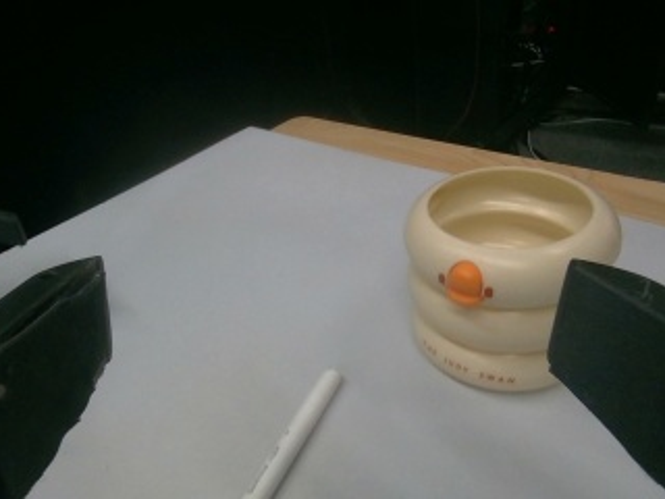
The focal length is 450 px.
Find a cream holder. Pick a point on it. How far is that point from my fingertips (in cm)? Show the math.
Where the fingertips would meet: pixel (317, 275), depth ≈ 11.2 cm
Cream holder: pixel (503, 221), depth ≈ 27.4 cm
Forward = object depth - fingertip depth = 27.4 - 11.2 = 16.2 cm
Right of the fingertips ≈ 12.6 cm
Down from the fingertips ≈ -2.3 cm
Straight-line distance = √(forward² + right² + down²) = √(16.2² + 12.6² + (-2.3)²) = 20.7 cm
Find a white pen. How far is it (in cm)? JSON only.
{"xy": [308, 414], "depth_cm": 26.3}
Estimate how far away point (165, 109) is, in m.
1.202
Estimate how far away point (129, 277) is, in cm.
43.5
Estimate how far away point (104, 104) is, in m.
1.086
